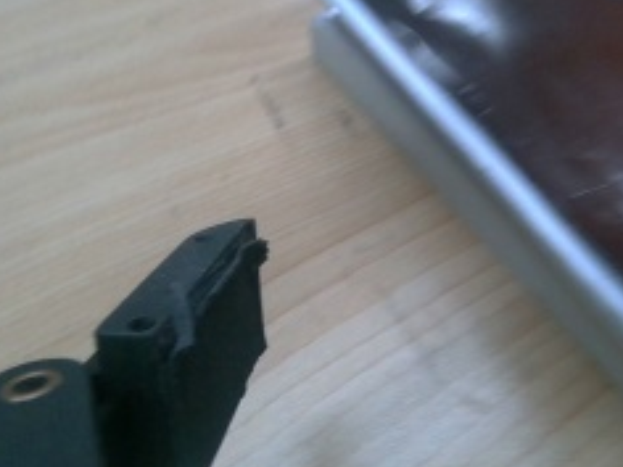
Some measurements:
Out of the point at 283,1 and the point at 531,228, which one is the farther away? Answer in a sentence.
Given the point at 283,1 and the point at 531,228, the farther one from the lens is the point at 283,1.
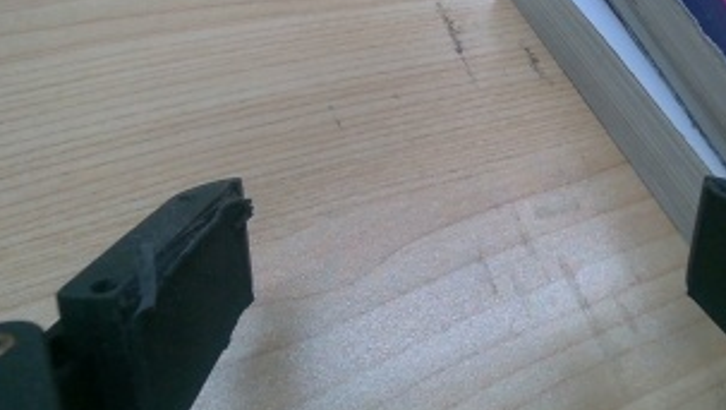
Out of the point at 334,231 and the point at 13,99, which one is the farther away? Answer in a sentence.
Given the point at 334,231 and the point at 13,99, the farther one from the lens is the point at 13,99.
